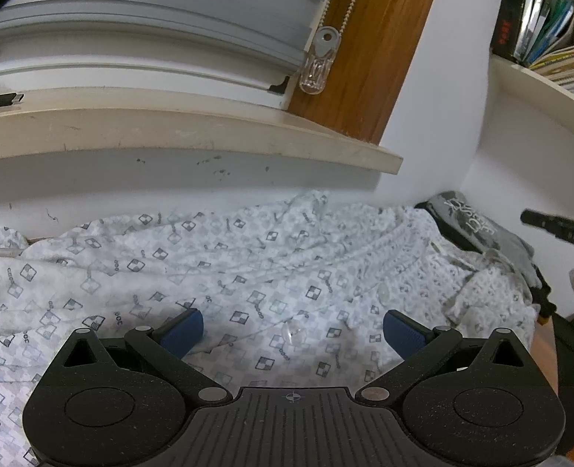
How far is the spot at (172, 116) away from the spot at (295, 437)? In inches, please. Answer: Roughly 7 in
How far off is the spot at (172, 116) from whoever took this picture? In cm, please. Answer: Roughly 16 cm
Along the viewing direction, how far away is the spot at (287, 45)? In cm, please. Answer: Roughly 28 cm
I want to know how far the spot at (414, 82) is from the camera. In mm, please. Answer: Roughly 330 mm
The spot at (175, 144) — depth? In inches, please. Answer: Roughly 7 in
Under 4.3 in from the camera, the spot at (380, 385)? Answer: Yes
